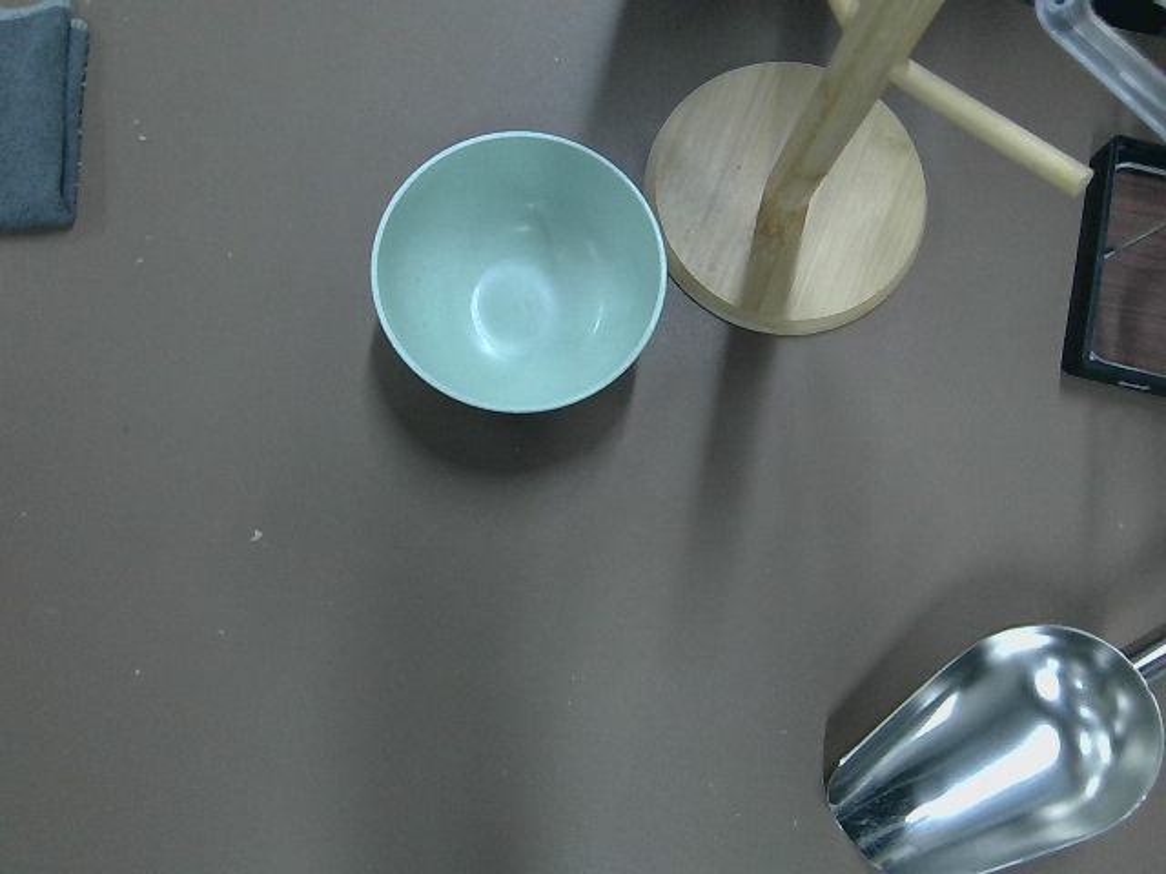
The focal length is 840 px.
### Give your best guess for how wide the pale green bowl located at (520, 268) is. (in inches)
5 in

